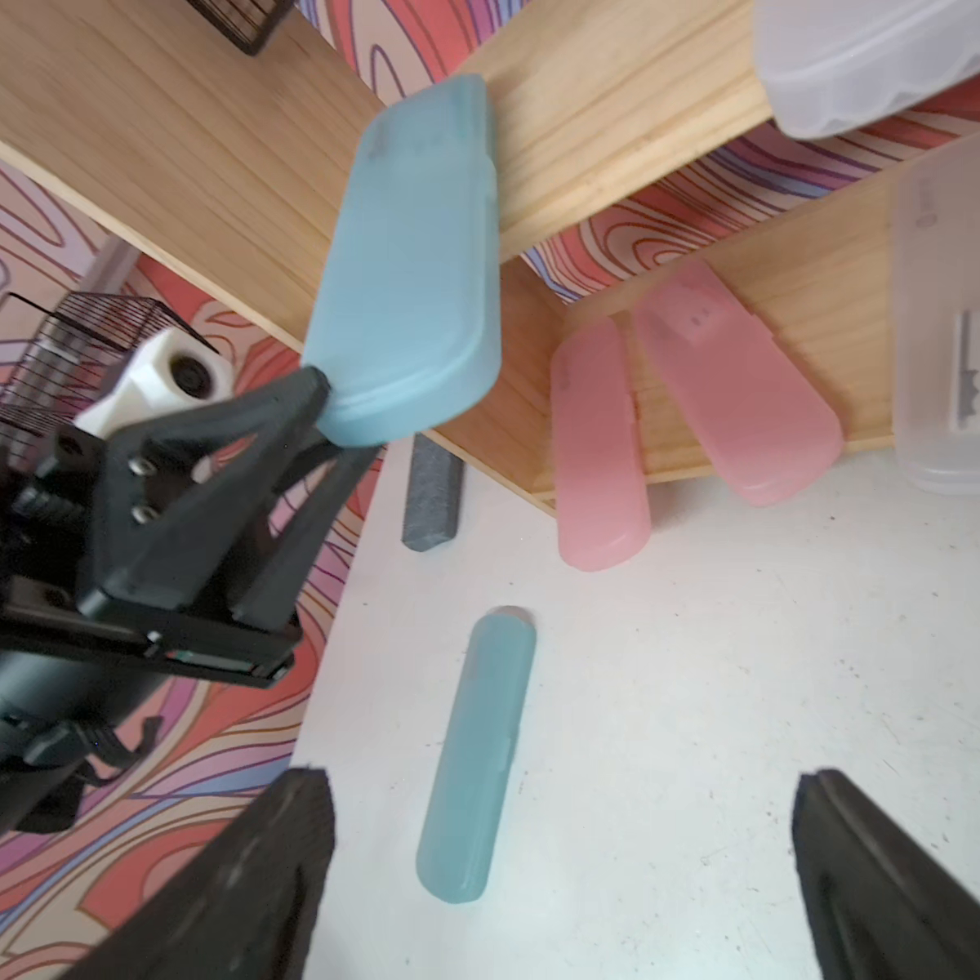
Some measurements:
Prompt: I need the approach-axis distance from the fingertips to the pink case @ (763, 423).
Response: Roughly 277 mm.

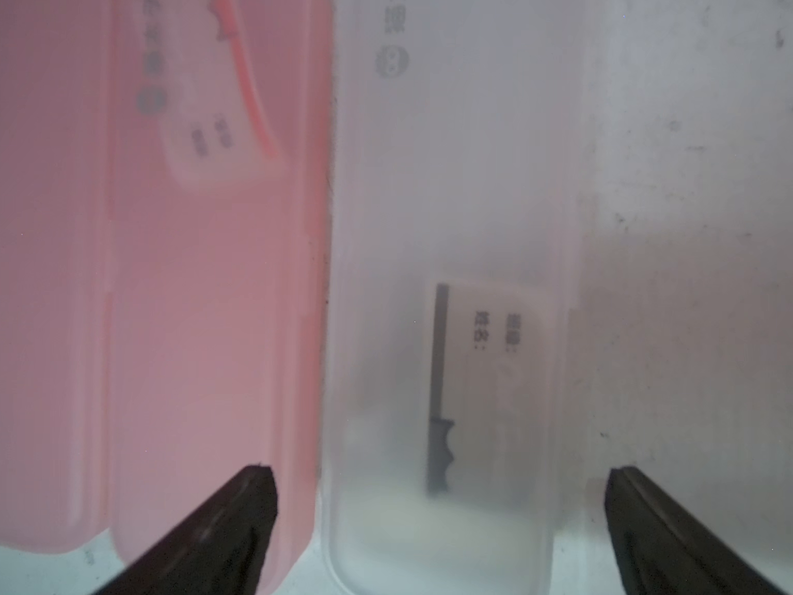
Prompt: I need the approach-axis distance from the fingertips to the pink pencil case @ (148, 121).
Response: Roughly 83 mm.

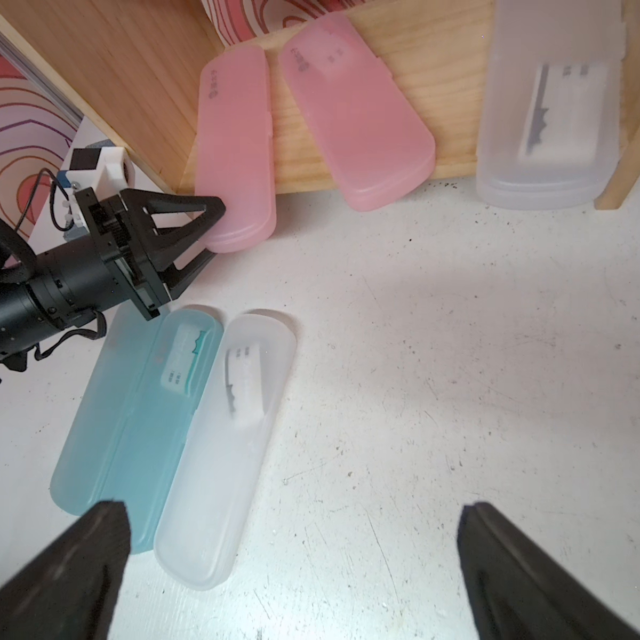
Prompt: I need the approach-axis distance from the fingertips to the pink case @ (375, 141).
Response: Roughly 249 mm.

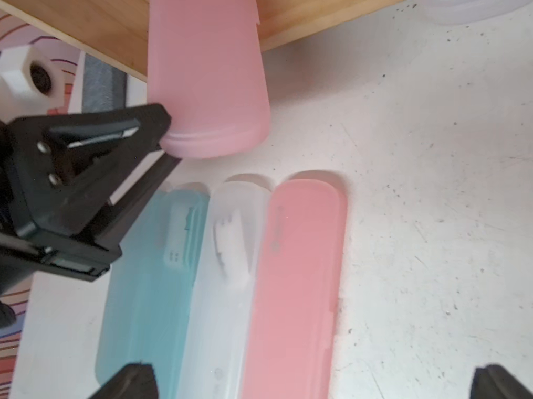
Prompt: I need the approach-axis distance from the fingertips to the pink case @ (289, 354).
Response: Roughly 135 mm.

